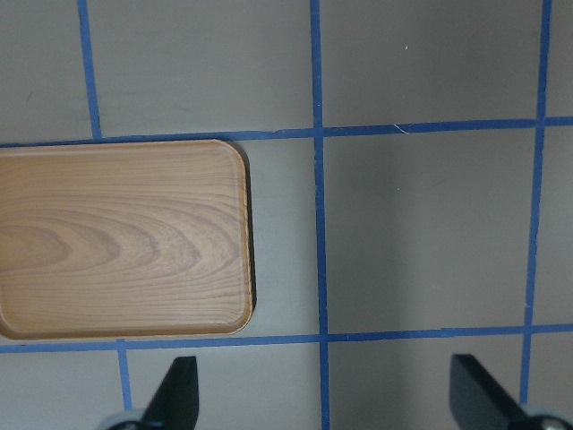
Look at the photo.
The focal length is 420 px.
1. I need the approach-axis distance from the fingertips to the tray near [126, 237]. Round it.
about 12 inches
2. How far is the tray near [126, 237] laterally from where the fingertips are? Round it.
left 8 inches
